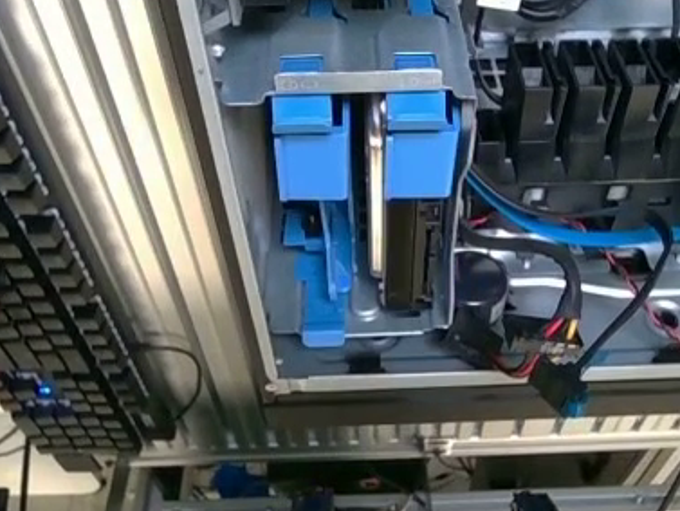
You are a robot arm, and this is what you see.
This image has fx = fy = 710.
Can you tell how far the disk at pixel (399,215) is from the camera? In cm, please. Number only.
23.5
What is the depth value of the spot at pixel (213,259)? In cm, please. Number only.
48.5
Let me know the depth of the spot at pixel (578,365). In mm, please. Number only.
212
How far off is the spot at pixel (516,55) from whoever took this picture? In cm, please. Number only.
28.0
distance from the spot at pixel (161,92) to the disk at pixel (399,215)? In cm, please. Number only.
20.4
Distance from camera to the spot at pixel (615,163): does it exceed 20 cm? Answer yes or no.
Yes.
